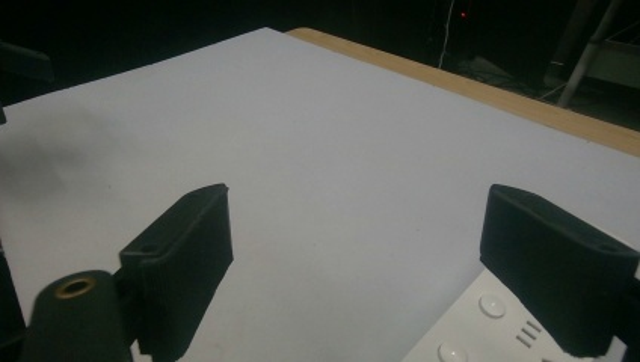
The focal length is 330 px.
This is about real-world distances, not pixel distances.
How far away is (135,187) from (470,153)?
13.85 inches

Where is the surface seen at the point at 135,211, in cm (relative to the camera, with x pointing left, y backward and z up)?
(17.3, -30.7, -2.9)

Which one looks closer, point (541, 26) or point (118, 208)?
point (118, 208)

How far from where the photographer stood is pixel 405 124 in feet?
1.30

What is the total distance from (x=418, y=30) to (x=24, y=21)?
1.81m

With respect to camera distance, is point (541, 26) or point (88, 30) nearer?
point (88, 30)

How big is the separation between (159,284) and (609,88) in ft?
6.68

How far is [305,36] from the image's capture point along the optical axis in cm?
65.1

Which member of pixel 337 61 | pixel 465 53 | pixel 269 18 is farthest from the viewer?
pixel 465 53

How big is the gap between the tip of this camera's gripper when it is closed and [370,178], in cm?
22.1

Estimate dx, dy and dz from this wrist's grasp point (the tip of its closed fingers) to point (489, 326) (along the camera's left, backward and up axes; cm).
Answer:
(-8.8, -7.3, -7.7)

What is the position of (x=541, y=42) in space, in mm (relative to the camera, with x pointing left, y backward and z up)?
(-1122, -1647, 697)

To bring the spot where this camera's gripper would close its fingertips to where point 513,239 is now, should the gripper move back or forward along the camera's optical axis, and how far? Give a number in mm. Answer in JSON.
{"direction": "back", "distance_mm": 29}

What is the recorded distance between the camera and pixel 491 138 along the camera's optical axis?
370mm

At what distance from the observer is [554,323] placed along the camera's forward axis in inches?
2.82

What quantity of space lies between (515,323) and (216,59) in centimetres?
55.8

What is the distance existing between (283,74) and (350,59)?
0.12 metres

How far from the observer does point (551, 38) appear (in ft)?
5.27

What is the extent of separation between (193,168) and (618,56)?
172.0 cm

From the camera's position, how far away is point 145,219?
0.983 feet

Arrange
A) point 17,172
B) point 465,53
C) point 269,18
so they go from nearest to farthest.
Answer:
point 17,172 → point 269,18 → point 465,53

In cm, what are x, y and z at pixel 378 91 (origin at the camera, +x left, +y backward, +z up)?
(-8.2, -45.8, 12.5)

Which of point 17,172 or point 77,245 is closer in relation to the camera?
point 77,245

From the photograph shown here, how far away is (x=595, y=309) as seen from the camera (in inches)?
2.51

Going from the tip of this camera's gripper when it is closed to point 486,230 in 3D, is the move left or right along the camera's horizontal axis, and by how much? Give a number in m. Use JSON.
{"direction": "right", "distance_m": 0.039}

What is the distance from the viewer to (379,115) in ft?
1.35

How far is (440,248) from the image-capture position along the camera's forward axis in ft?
0.87
